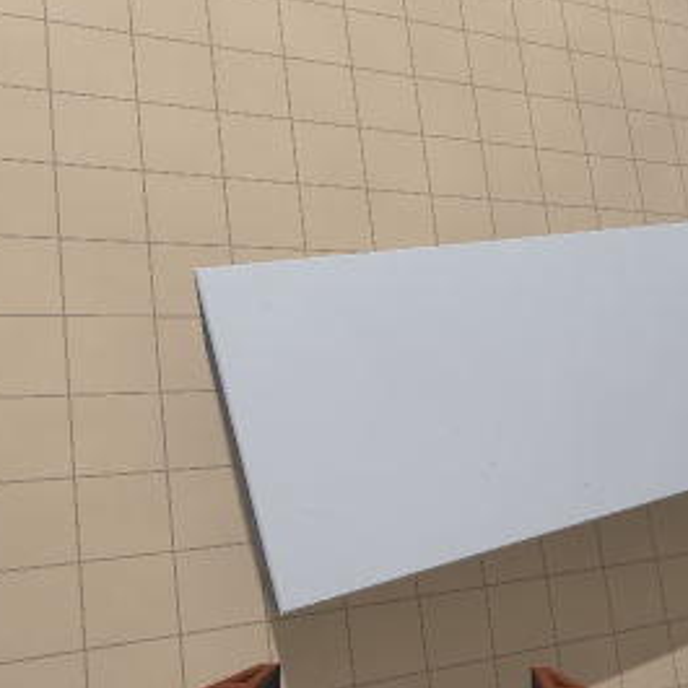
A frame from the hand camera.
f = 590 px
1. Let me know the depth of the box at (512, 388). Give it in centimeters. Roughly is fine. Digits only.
17
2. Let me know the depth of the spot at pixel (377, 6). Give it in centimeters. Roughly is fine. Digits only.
29
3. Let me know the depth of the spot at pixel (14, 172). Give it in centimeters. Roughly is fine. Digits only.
23
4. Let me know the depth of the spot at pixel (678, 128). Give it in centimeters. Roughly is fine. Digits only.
30
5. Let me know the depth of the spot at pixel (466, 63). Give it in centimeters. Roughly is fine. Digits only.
29
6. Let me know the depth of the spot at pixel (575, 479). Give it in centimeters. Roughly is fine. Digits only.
16
